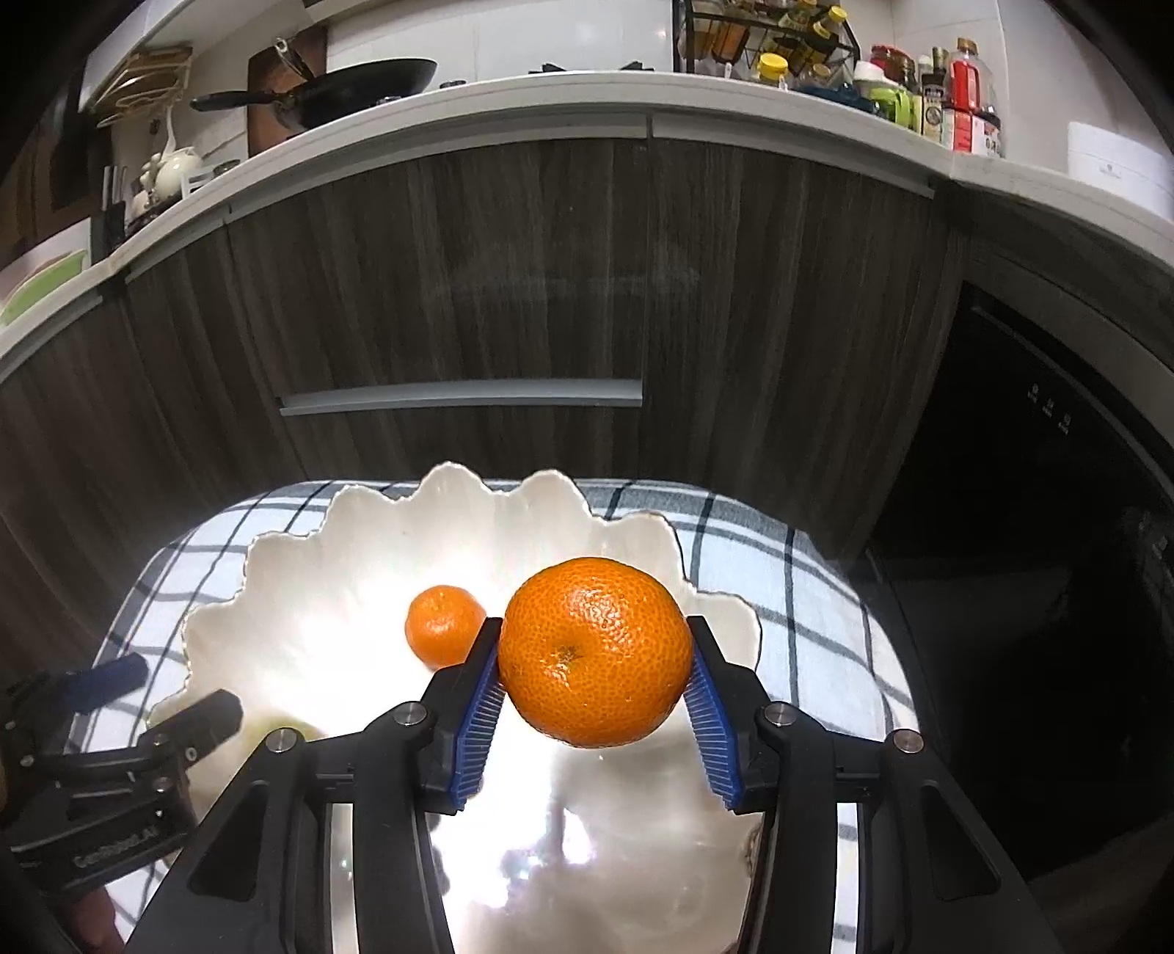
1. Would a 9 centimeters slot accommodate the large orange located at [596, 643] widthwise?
yes
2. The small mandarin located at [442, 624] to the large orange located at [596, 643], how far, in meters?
I'd say 0.139 meters.
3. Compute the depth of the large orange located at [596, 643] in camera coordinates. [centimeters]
Estimated at 9.0 centimeters.
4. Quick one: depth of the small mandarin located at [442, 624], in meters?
Maybe 0.204 meters.
